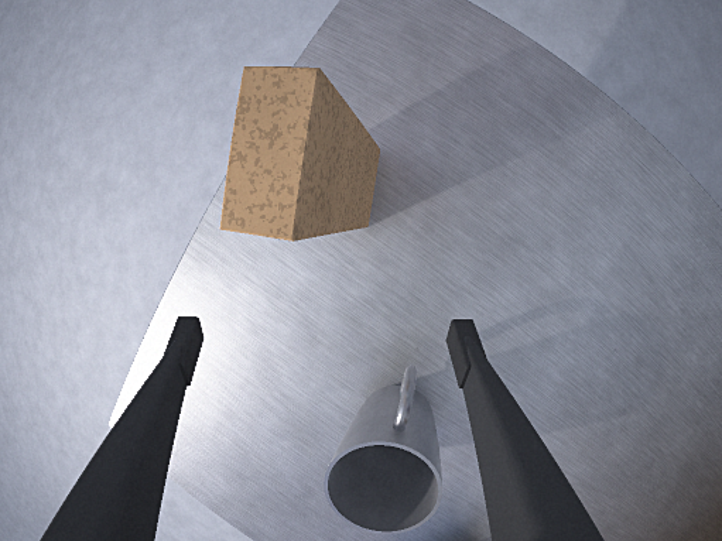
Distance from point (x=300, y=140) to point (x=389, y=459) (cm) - 34.8 centimetres
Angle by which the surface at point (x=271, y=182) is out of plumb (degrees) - 90°
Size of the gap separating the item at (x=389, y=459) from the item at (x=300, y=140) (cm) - 12.3 centimetres
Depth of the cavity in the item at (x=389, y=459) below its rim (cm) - 12.5 centimetres
